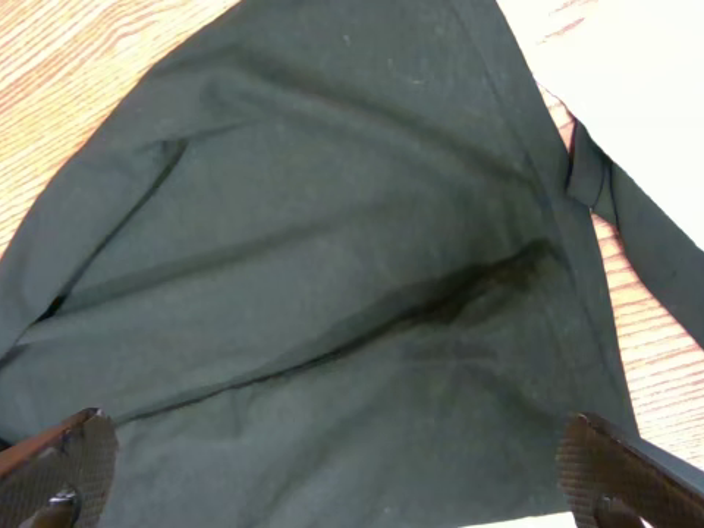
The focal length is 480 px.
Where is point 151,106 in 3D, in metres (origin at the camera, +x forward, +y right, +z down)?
(0.277, -0.119, -0.094)

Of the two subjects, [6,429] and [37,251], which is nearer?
[37,251]

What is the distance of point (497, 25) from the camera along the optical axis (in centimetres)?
23.4

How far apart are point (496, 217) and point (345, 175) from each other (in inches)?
3.29

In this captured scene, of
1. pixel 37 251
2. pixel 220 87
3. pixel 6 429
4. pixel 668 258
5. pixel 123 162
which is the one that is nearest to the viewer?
pixel 668 258

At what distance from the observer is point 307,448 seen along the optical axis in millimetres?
299

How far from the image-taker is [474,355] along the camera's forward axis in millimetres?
267

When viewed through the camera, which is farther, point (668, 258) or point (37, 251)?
point (37, 251)

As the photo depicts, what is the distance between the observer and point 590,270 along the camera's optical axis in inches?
9.71

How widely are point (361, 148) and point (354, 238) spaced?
1.93 inches

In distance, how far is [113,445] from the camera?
3.67 inches

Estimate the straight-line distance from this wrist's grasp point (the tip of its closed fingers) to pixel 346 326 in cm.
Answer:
18.4

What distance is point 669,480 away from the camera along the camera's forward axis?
6.7cm

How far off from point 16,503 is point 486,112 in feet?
0.783

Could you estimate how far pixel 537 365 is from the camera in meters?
0.261

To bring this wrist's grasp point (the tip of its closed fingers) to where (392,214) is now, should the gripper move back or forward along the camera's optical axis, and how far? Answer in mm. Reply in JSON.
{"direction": "forward", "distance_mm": 166}

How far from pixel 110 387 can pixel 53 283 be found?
81 millimetres

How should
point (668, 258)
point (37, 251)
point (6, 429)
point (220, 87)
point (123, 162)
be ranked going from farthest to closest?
point (6, 429) → point (37, 251) → point (123, 162) → point (220, 87) → point (668, 258)

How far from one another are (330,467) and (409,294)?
123 millimetres

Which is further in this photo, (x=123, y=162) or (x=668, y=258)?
(x=123, y=162)

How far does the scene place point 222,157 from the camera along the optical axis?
274 mm

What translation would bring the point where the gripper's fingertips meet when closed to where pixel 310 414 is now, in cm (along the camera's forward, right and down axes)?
(19.9, -2.3, 5.9)

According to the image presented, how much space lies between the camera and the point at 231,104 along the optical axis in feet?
0.877

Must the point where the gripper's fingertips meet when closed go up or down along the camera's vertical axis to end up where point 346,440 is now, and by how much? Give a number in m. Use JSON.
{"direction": "down", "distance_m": 0.074}

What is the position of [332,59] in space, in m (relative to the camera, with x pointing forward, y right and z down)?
(0.252, -0.011, -0.109)

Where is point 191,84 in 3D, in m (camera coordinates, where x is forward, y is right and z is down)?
(0.270, -0.093, -0.104)

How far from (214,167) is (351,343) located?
13.1 cm
